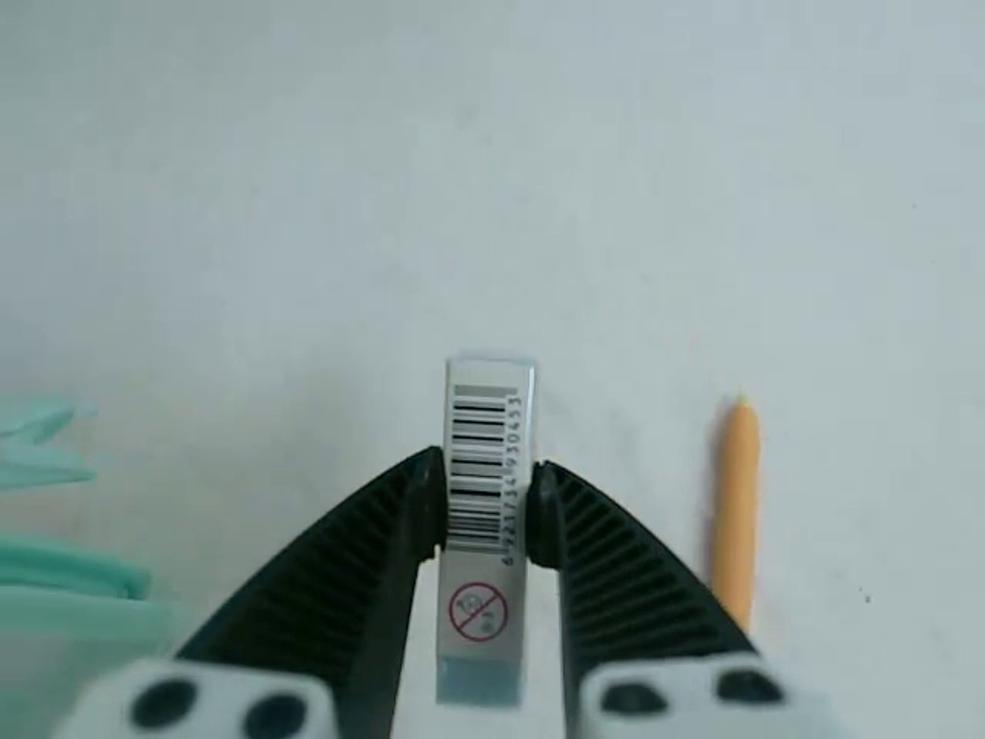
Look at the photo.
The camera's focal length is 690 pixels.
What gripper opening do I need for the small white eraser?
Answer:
~15 mm
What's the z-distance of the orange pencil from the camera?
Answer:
~224 mm
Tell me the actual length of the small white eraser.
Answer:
~68 mm
